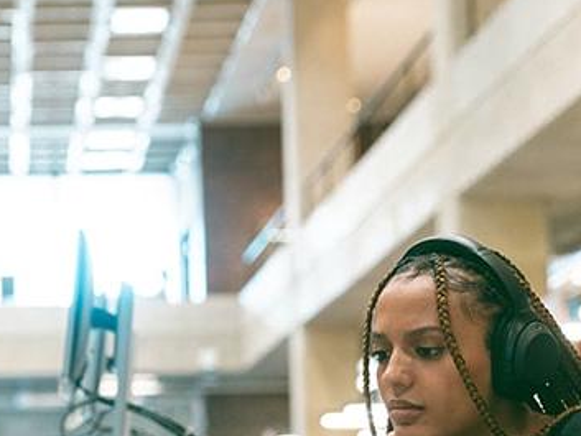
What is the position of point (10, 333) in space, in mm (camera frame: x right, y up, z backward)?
(-3418, -1411, -23248)

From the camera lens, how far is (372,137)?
22.1 meters

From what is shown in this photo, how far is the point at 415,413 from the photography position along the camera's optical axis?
221 centimetres

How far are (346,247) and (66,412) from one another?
448 inches

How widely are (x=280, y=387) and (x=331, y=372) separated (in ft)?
22.8

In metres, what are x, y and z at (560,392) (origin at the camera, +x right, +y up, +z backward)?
(0.32, -0.21, -2.32)

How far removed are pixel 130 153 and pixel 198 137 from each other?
6.60 ft

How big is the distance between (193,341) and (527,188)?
11289 mm

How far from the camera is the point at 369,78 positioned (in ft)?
82.2

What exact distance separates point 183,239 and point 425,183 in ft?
43.3

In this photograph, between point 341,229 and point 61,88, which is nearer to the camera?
point 341,229

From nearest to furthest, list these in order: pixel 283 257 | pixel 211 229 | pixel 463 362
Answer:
pixel 463 362
pixel 283 257
pixel 211 229

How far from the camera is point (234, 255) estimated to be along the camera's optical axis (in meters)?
25.6

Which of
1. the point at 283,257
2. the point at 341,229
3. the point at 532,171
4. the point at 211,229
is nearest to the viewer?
the point at 532,171

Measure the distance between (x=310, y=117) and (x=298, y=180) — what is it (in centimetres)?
66

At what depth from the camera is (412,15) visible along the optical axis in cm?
2181

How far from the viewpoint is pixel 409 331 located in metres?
2.22

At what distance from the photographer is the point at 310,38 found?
19.8 meters

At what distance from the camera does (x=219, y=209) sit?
25.6 metres

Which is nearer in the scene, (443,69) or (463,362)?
(463,362)

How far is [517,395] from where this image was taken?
7.34 feet

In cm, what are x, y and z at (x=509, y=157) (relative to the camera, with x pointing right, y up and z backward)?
(133, 37, -1184)
